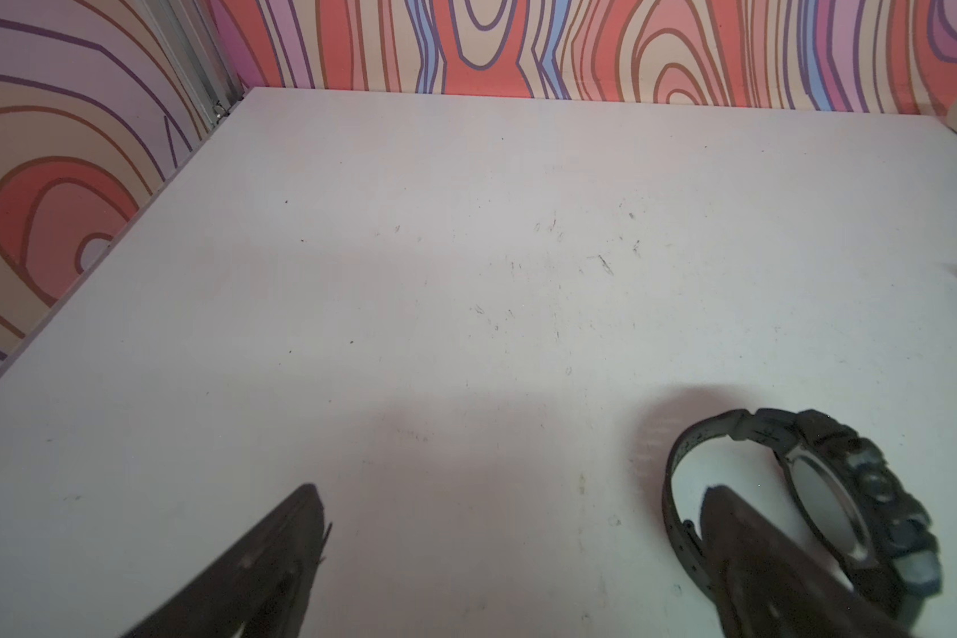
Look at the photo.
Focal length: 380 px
the watch near (816, 487) offset left or right of the gripper (meters): 0.115 right
forward gap from fingertips along the gripper's pointing direction to the watch near (816, 487) (meters): 0.034
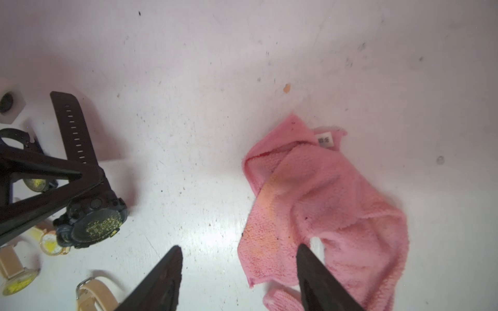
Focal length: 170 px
the dial near (97, 224) offset left or right of the gripper (meters): 0.137 left
forward gap from fingertips along the gripper's pointing direction to the dial near (97, 224) (meters): 0.058
